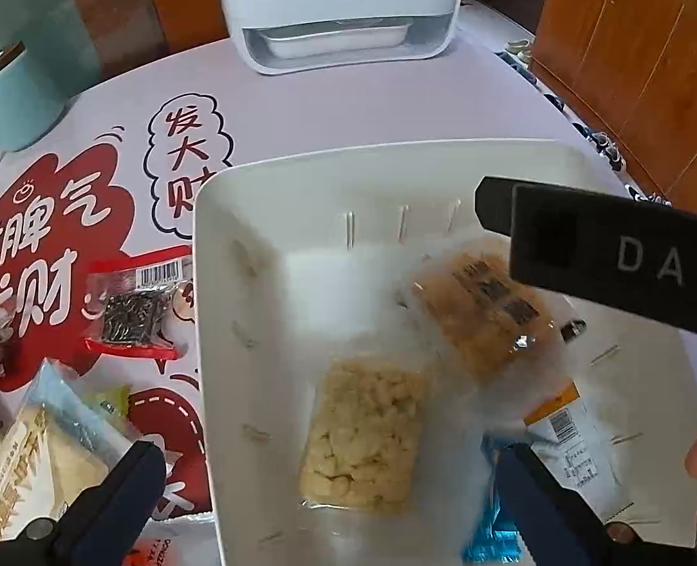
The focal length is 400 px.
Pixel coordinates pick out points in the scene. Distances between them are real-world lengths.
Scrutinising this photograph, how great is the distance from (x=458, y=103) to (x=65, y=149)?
42.2 cm

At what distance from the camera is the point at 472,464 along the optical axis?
19.9 cm

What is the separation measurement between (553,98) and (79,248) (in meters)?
1.835

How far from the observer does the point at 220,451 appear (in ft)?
0.442

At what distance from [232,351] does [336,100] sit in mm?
276

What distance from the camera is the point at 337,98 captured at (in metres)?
0.358

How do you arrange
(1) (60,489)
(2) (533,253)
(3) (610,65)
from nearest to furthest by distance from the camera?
(2) (533,253) < (1) (60,489) < (3) (610,65)

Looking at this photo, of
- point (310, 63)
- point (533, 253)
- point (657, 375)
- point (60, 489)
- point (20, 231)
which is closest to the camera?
point (533, 253)

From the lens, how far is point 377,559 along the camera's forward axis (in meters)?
0.172

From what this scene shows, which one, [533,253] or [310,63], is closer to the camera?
[533,253]

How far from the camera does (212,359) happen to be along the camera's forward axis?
0.503ft

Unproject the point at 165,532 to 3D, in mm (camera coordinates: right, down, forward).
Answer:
(-90, 121, 151)

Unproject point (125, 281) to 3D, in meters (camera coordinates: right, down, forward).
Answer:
(-0.158, -0.005, 0.251)

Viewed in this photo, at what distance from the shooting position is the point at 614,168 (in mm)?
1311

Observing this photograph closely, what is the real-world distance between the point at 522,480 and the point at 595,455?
0.464 ft

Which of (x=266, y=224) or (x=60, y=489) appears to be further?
(x=266, y=224)

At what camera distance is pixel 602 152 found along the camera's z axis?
4.208 feet

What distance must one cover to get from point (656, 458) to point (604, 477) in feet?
0.114

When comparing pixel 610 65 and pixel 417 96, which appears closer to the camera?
pixel 417 96

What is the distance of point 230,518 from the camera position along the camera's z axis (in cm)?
12.2

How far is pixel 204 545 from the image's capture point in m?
0.150

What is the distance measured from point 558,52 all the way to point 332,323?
1930 mm

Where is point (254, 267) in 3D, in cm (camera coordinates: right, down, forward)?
(-5.9, -1.1, 24.7)
